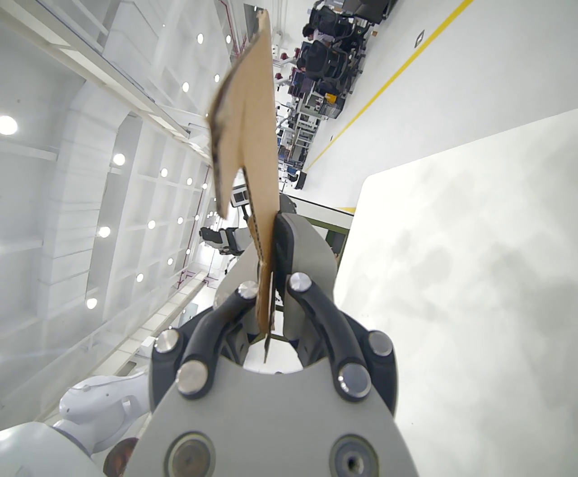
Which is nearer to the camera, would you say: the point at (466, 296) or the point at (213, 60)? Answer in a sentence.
The point at (466, 296) is closer to the camera.

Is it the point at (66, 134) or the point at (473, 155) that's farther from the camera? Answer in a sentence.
The point at (66, 134) is deeper.

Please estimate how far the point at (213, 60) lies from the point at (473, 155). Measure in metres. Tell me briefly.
Roughly 7.77 m in a straight line.

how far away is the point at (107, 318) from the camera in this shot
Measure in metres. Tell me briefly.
Roughly 4.58 m from the viewpoint.

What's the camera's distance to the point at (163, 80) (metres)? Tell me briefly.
Close to 4.79 m.

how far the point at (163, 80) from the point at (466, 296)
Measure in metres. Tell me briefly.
Roughly 6.46 m.

